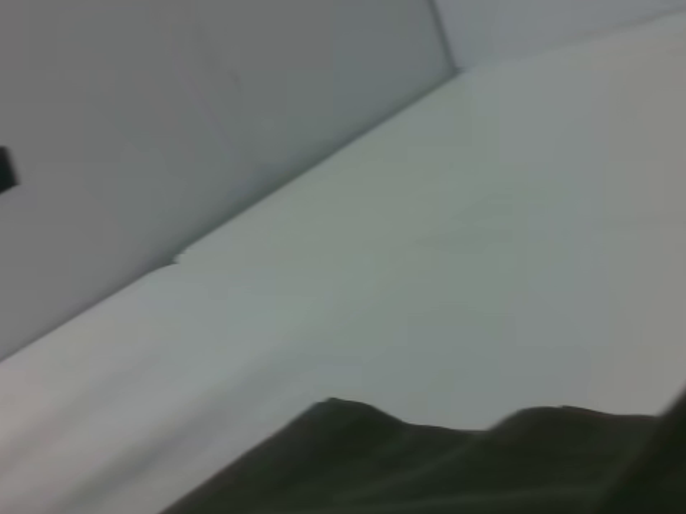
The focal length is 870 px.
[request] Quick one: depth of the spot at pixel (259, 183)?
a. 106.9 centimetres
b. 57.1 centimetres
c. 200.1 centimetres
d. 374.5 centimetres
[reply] a
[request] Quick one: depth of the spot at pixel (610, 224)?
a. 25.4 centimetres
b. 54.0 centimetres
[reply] b
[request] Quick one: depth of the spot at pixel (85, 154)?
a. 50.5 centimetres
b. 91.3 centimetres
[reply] b
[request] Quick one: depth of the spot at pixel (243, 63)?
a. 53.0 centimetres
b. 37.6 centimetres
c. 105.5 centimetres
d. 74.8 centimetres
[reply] c
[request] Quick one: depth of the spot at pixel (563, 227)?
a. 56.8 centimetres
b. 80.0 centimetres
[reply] a
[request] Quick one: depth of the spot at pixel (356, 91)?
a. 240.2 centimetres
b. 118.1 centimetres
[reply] b
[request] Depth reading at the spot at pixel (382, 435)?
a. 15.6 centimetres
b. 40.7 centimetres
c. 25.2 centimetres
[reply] b
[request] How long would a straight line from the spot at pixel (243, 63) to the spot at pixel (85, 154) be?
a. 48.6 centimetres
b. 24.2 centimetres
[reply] b
